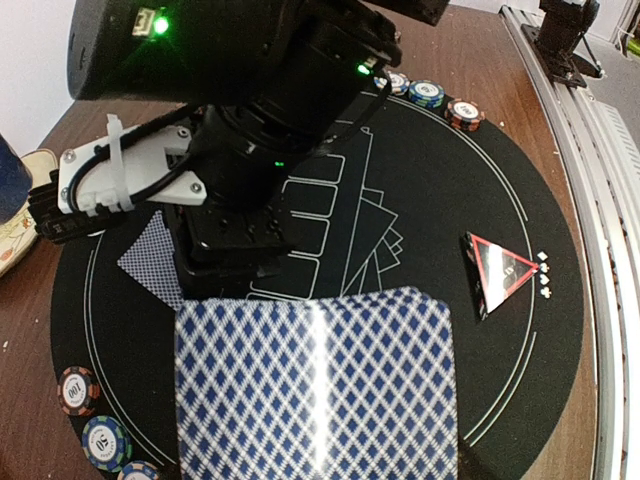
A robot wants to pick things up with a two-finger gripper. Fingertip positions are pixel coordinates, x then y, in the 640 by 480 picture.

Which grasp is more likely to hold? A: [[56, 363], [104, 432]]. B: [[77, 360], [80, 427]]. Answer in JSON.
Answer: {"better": "B", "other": "blocked"}

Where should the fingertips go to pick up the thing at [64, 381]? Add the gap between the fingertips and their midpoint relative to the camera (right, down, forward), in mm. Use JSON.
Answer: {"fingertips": [[76, 430], [86, 355]], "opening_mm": 62, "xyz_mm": [-194, 111, 198]}

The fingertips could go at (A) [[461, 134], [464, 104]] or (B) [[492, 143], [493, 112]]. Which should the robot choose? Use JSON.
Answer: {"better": "A", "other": "misses"}

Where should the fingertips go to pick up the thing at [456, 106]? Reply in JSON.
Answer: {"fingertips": [[456, 139], [468, 100]]}

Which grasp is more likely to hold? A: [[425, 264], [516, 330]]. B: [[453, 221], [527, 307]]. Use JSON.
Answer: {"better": "B", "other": "slips"}

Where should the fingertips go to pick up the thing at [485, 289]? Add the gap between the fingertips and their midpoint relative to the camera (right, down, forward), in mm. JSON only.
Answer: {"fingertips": [[448, 248], [543, 289]], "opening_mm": 84, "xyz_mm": [128, 14, 234]}

